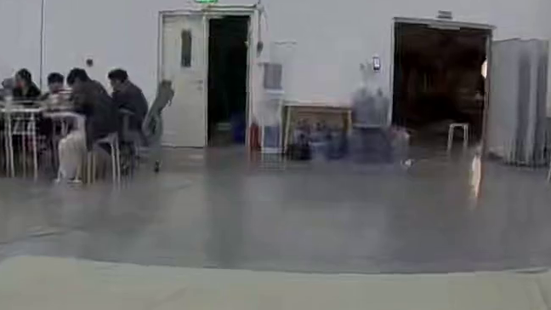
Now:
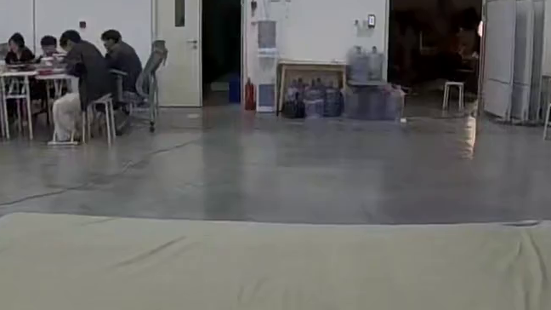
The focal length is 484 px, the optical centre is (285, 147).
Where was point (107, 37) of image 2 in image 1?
[114, 77]
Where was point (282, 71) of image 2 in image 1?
[288, 113]
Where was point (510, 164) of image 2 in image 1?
[515, 206]
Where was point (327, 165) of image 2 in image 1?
[333, 208]
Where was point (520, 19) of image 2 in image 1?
[525, 60]
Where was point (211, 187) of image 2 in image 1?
[215, 229]
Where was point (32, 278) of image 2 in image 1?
out of view
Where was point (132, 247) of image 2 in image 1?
[141, 294]
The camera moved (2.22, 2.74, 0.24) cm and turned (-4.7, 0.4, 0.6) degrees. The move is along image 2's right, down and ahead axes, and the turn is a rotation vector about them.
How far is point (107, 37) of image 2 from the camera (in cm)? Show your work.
Match in image 1: (114, 77)
Lens distortion: too large to triangulate
Depth ~ 506.0 cm
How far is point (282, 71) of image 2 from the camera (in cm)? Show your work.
Match in image 1: (288, 113)
Lens distortion: small
With the camera's turn undone = (288, 113) rotated by (4.7, -0.4, -0.6) degrees = (284, 73)
Shift in x = 284 - 282 = 2 px, too small to triangulate
Depth ~ 674.0 cm
